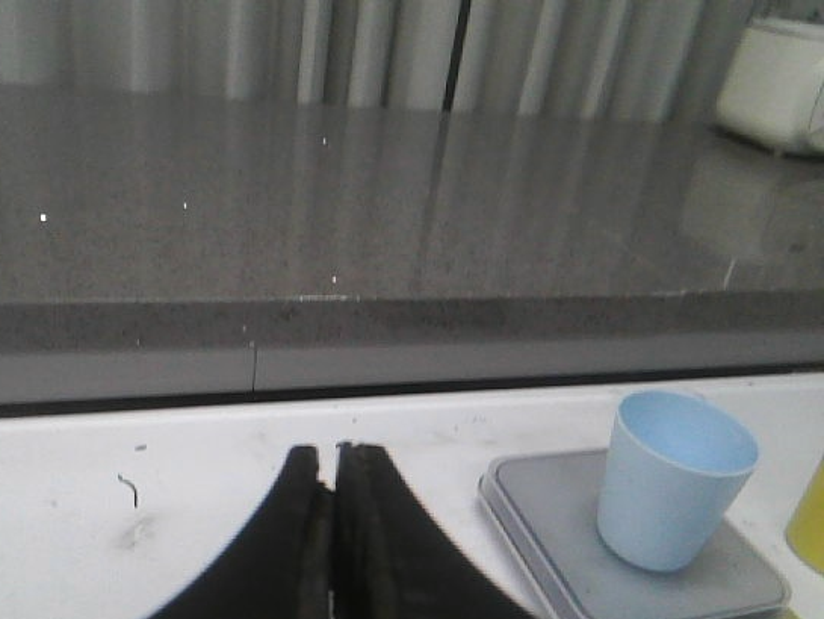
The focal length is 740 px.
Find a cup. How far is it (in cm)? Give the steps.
Pixel: (711, 450)
Endpoints: (615, 552), (707, 403)
Size in the image = sqrt((707 - 615)^2 + (552 - 403)^2) = 175 px
True size ≈ 10.3 cm
Distance from the camera = focal length * true size / size in the image = 740 * 10.3 / 175 = 43.6 cm
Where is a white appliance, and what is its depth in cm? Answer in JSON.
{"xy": [771, 97], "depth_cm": 112.5}
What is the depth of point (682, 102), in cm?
131.5
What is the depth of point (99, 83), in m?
1.110
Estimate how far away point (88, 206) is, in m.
0.690
